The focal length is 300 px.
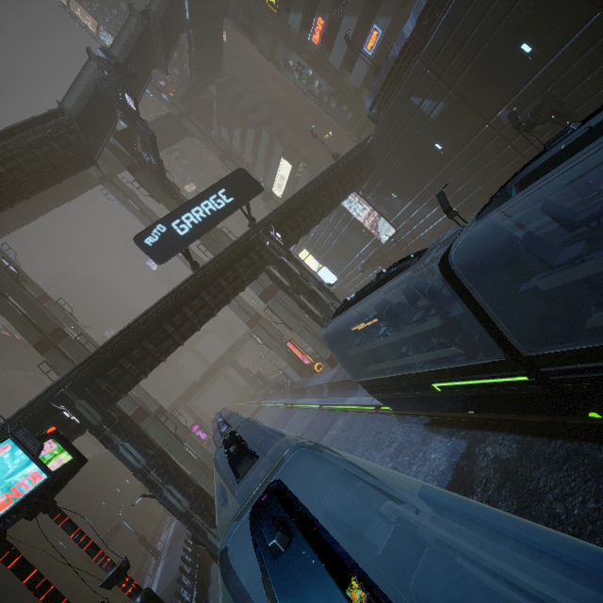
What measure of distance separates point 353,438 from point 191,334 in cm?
1157

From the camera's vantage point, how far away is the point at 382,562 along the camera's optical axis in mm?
2867

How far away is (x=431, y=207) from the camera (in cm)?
2527

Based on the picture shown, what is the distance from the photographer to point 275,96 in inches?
2019

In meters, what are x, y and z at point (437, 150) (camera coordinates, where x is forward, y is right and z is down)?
(22.06, 9.96, -11.07)

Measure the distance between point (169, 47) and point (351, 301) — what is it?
127ft

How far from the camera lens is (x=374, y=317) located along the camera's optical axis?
9688 mm

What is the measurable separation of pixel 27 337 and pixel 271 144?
43606 mm

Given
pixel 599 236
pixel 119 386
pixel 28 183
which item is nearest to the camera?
pixel 599 236

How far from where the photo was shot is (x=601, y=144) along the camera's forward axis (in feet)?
52.5

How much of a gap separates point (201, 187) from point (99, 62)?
5111 centimetres

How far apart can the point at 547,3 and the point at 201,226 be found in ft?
65.8

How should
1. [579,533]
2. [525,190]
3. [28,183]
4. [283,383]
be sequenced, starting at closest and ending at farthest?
[579,533]
[525,190]
[28,183]
[283,383]

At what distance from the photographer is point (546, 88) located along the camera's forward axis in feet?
53.4

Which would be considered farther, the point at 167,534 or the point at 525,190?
the point at 167,534

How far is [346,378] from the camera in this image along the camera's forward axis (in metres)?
23.7

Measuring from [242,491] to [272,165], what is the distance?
53491 millimetres

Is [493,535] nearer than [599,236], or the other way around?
[493,535]

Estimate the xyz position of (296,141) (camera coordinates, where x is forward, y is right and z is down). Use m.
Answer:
(50.12, -0.86, -26.55)

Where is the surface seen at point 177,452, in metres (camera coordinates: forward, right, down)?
(23.59, -9.70, 11.83)

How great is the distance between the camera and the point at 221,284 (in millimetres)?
18203

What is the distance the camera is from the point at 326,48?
105 ft

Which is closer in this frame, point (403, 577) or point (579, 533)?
point (403, 577)
